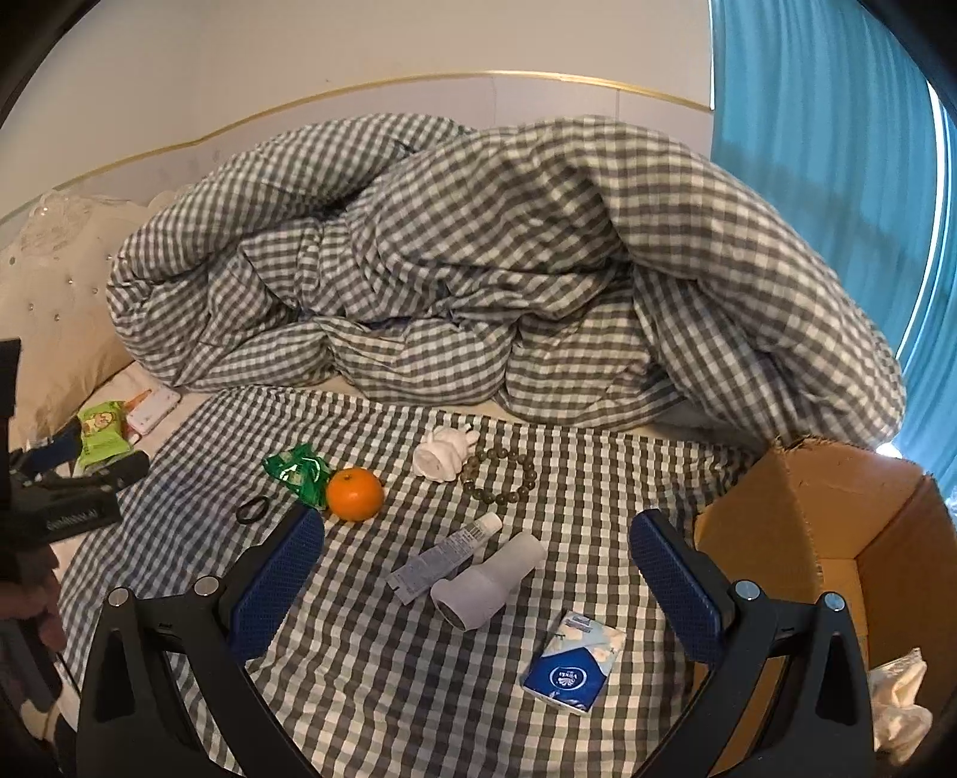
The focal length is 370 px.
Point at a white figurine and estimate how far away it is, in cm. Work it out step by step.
Position in the image: (444, 454)
Edge pixels: (428, 479), (454, 428)
Size in pixels = sqrt((454 - 428)^2 + (479 - 428)^2) = 57 px
Actual size: about 6.0 cm
Depth = focal length * actual size / size in pixels = 370 * 6.0 / 57 = 38.9 cm
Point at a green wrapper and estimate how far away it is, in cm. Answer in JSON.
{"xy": [296, 469], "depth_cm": 35.3}
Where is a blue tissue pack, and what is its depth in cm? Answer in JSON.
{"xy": [573, 662], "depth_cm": 21.0}
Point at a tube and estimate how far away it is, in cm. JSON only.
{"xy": [445, 556], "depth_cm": 30.3}
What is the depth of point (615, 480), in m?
0.370
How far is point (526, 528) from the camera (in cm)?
33.4
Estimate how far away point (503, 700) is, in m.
0.206
